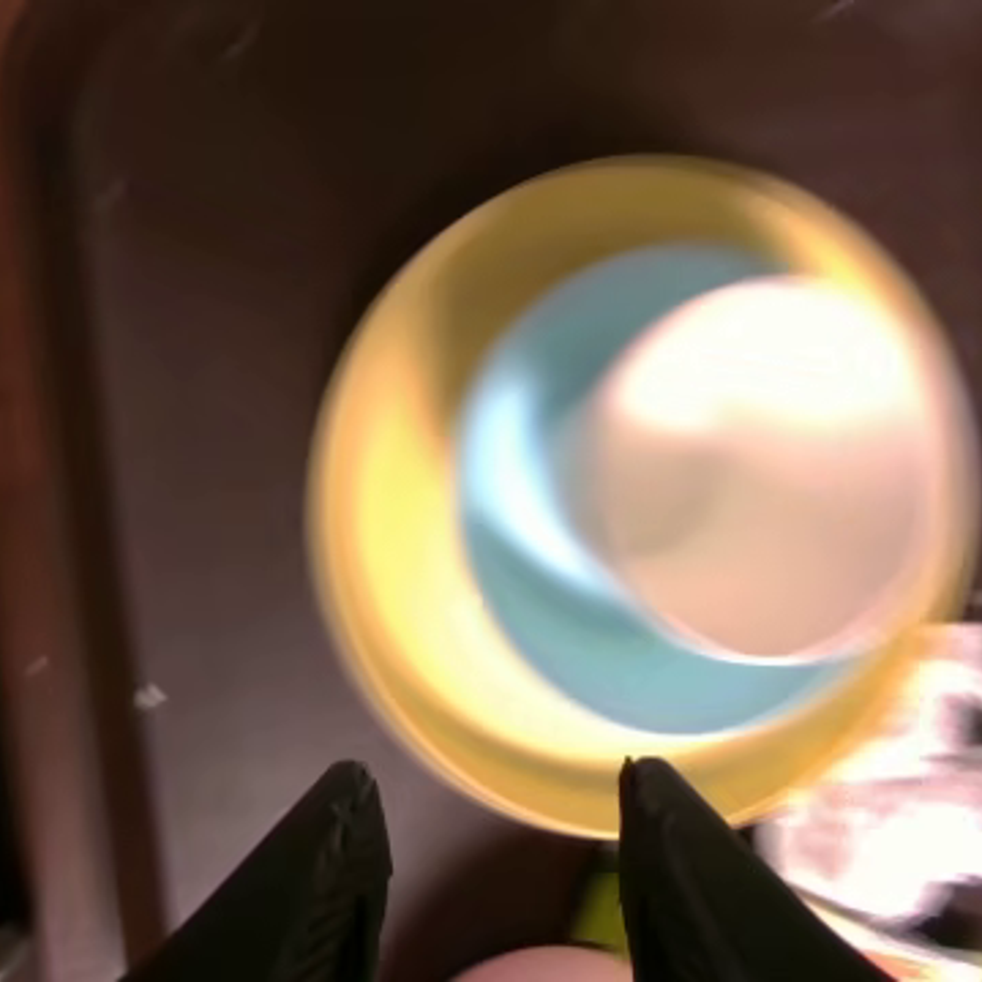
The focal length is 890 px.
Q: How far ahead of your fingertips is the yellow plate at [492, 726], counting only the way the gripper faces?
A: approx. 0.120 m
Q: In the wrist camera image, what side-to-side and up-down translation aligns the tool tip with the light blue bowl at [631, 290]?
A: 0.037 m to the right, 0.018 m up
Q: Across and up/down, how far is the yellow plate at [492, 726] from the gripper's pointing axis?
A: 0.001 m to the right, 0.093 m down
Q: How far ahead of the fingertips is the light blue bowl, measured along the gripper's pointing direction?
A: approx. 0.161 m
